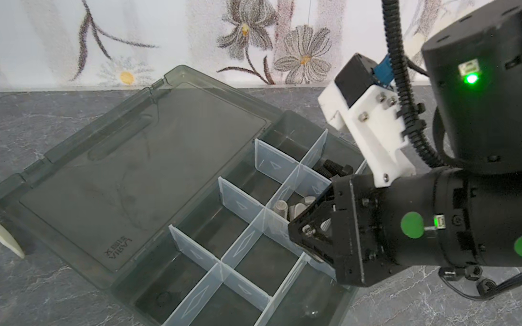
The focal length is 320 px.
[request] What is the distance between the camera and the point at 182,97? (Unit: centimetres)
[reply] About 52.9cm.
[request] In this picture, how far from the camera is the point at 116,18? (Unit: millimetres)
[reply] The point at 116,18 sits about 506mm away.
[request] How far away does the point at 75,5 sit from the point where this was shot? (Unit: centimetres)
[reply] 49.2cm.
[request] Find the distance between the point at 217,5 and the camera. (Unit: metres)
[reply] 0.506m, roughly.
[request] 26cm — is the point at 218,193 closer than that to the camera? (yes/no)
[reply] No
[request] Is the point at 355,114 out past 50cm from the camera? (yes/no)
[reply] No
